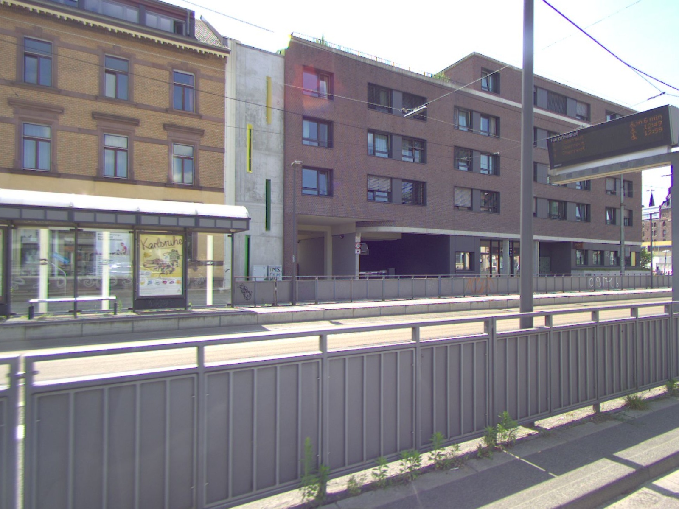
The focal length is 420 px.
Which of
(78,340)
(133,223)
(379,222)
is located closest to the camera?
(78,340)

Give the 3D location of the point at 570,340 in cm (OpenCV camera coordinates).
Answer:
(206, 74, 363)

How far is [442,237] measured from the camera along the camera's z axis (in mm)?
31019

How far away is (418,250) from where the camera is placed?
3364 cm

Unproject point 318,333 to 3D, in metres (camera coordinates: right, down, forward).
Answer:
(-0.49, 1.78, 9.79)

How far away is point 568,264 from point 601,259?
5.44 m

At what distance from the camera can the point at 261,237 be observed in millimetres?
24110

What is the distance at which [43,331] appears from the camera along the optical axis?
9281 mm

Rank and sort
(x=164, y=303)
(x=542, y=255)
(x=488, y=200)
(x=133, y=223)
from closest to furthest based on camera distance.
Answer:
(x=133, y=223) → (x=164, y=303) → (x=488, y=200) → (x=542, y=255)

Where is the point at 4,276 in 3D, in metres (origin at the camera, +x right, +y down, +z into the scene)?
(-8.31, 0.53, 10.75)

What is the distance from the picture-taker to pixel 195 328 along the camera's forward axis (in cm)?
1054

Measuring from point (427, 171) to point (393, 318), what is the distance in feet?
64.3

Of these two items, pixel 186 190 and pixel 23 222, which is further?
pixel 186 190

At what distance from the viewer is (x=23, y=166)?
19453mm

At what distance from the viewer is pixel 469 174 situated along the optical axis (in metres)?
31.6

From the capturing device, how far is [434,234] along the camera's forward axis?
3182cm

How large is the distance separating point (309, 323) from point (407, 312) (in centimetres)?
363

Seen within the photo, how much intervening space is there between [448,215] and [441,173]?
9.85 feet

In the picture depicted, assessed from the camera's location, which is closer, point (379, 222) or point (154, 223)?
point (154, 223)

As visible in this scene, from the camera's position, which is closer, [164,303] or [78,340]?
[78,340]

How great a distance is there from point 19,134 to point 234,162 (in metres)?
9.38

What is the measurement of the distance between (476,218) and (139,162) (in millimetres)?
23171

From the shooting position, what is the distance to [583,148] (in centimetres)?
589
